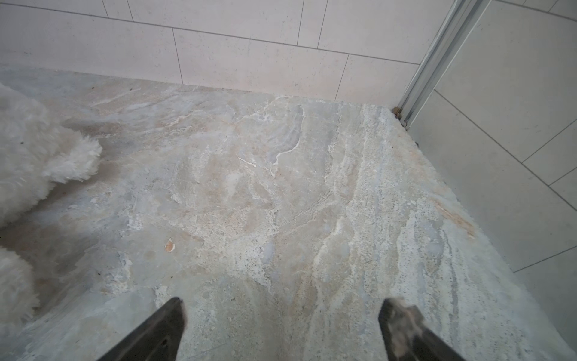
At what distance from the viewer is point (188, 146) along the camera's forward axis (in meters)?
0.265

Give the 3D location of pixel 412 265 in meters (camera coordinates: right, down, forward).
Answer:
(0.132, 0.065, 0.198)

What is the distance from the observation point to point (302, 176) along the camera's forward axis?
0.257 metres

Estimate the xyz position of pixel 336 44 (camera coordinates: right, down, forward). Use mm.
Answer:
(104, -250, 362)

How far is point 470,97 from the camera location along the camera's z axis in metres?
0.320

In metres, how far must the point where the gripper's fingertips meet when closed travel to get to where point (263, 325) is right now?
0.071

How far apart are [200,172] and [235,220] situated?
0.077 metres

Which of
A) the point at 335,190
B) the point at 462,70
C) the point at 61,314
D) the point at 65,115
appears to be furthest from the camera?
the point at 462,70

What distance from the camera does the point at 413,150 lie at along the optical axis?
1.074ft

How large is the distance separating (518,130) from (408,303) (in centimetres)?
27.2

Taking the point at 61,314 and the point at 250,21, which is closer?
the point at 61,314

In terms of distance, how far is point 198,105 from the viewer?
1.082 feet

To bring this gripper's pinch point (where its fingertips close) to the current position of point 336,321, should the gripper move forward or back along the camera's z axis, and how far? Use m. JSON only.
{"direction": "forward", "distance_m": 0.065}

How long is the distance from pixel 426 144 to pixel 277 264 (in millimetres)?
388

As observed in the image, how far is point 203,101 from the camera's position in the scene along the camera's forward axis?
0.338m

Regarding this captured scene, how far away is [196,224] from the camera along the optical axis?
196 mm

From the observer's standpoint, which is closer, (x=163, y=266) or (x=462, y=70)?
(x=163, y=266)

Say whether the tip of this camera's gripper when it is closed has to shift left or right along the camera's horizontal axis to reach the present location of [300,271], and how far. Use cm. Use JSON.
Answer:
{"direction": "right", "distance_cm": 2.2}

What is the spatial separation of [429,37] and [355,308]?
0.446 metres

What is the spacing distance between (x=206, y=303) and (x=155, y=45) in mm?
410

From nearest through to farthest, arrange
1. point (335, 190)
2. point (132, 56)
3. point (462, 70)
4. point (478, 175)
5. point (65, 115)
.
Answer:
point (335, 190) → point (65, 115) → point (478, 175) → point (462, 70) → point (132, 56)

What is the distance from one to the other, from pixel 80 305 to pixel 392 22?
52.0 cm

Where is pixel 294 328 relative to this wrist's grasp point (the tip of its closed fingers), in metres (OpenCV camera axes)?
(0.013, 0.044, 0.058)

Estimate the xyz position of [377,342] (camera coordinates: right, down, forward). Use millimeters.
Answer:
(76, 105, 154)

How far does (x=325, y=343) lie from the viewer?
0.490ft

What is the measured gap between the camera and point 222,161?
10.06 inches

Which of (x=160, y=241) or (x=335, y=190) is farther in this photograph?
(x=335, y=190)
